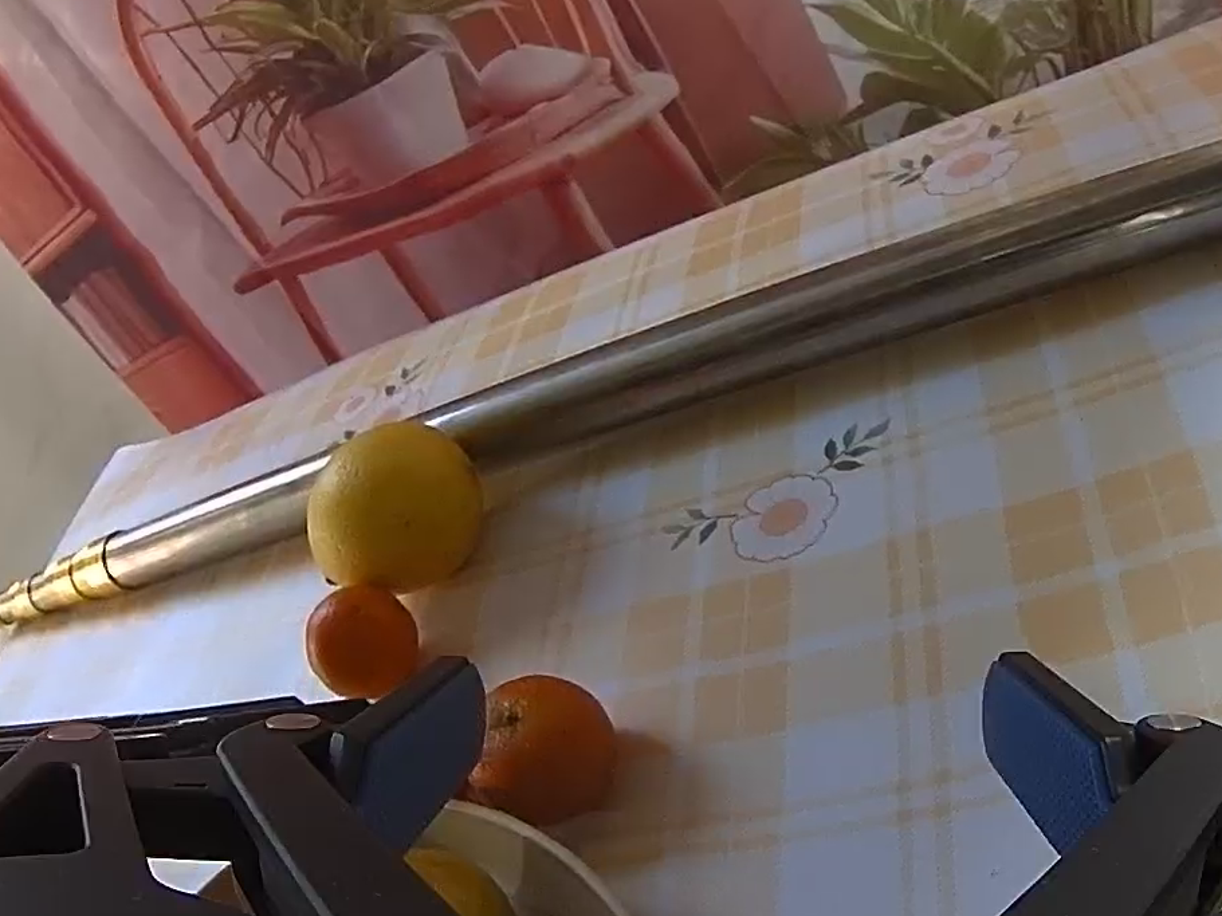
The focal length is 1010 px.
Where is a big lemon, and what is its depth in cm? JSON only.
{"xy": [393, 504], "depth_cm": 29.2}
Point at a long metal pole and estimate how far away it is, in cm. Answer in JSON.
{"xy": [1116, 220], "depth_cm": 26.2}
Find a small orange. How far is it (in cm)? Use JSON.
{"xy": [364, 637], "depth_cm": 28.1}
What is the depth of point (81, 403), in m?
1.15
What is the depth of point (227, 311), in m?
0.88
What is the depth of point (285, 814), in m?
0.07
